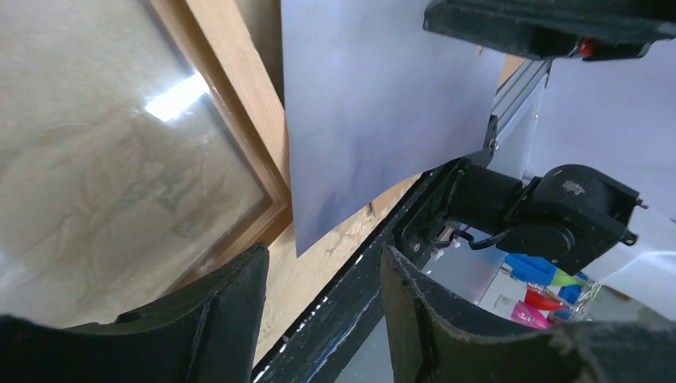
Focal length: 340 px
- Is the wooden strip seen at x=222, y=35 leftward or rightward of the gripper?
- left
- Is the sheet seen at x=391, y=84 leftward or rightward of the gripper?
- right
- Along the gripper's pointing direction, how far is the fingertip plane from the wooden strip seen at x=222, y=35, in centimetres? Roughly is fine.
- approx. 3 cm
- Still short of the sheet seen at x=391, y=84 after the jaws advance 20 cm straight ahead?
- no
